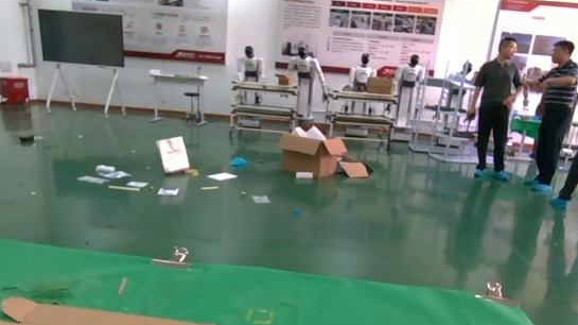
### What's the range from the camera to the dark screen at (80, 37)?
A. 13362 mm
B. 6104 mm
B.

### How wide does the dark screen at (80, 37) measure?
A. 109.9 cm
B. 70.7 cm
B.

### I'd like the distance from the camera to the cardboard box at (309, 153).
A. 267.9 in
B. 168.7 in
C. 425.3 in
B.

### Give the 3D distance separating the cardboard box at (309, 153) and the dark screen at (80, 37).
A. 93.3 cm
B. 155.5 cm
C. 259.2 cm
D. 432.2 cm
D.

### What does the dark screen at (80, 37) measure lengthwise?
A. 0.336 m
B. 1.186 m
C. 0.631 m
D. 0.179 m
B.

